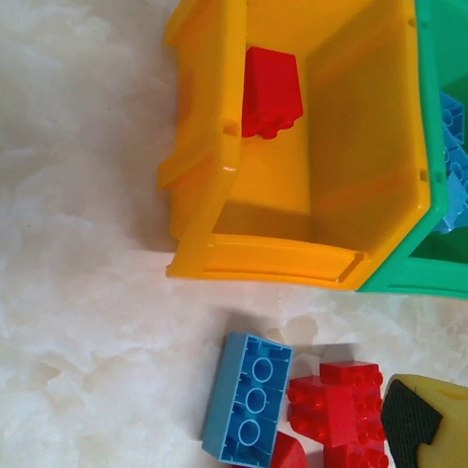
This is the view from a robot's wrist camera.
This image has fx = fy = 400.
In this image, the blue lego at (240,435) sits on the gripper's right.
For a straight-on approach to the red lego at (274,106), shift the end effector 5cm to the right and 4cm up.
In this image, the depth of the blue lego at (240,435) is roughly 21cm.
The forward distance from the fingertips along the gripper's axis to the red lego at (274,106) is 17cm.
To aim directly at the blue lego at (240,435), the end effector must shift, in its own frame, down.
